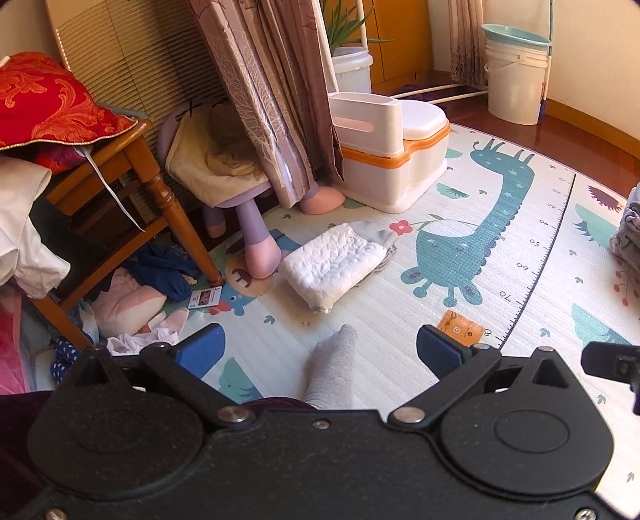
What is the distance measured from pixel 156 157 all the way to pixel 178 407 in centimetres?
87.3

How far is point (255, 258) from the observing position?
0.691m

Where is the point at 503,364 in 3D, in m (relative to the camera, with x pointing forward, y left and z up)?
(0.081, -0.060, -0.035)

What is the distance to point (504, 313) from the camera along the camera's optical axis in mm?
504

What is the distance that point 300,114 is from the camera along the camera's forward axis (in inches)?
27.75

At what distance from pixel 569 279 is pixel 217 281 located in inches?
33.22

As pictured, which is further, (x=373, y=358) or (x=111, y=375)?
(x=373, y=358)

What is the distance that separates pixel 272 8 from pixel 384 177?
497mm

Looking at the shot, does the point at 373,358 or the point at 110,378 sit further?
the point at 373,358

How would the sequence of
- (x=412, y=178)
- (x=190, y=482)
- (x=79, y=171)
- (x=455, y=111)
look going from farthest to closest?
(x=455, y=111)
(x=412, y=178)
(x=79, y=171)
(x=190, y=482)

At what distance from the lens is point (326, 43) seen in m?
0.613

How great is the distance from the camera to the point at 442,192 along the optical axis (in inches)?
31.37

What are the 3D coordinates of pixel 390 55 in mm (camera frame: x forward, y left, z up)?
(1305, -369, 1093)

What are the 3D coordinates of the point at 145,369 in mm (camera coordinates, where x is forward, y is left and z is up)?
(78, 56, -36)

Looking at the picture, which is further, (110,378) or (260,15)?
(260,15)

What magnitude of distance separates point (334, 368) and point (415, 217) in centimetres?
46.9

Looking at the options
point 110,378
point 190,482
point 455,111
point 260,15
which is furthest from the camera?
point 455,111

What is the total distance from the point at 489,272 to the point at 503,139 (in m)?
0.749

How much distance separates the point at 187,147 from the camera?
636 mm

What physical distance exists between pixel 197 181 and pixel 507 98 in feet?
4.485

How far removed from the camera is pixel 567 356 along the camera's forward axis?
0.398 m

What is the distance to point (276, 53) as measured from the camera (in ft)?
1.882

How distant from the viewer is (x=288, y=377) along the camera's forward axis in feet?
1.667
